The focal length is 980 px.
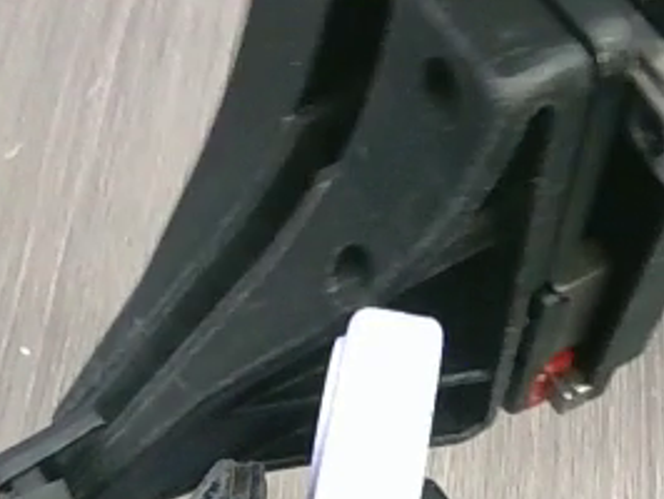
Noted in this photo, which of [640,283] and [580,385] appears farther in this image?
[580,385]

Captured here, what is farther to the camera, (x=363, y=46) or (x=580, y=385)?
(x=580, y=385)

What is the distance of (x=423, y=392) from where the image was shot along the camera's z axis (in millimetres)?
114

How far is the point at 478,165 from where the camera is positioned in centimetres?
11.3

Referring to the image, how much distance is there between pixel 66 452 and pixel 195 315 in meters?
0.034

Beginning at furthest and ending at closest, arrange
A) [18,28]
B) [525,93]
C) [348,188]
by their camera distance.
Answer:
[18,28] → [348,188] → [525,93]

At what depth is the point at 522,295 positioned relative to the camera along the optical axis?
5.67 inches

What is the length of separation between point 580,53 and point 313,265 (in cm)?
5.1

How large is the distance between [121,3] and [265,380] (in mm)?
361

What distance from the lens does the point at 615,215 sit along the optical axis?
14.3 centimetres

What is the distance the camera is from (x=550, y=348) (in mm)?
162

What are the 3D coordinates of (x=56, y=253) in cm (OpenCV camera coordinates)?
(-11.6, 0.2, 41.7)

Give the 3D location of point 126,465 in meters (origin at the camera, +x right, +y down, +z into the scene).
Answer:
(-0.036, 0.037, 0.167)

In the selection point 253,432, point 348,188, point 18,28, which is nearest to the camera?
point 348,188

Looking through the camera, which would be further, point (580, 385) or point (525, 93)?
point (580, 385)

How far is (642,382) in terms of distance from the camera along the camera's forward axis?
1.335ft

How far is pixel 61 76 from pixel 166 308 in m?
0.322

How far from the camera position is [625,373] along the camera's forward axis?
0.409 metres

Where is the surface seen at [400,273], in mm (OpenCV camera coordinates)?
(9, 3, 130)

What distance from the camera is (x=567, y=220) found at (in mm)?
133

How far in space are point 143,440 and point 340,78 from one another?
0.069 meters

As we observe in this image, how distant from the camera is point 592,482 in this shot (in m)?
0.384

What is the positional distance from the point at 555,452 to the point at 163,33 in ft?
0.865
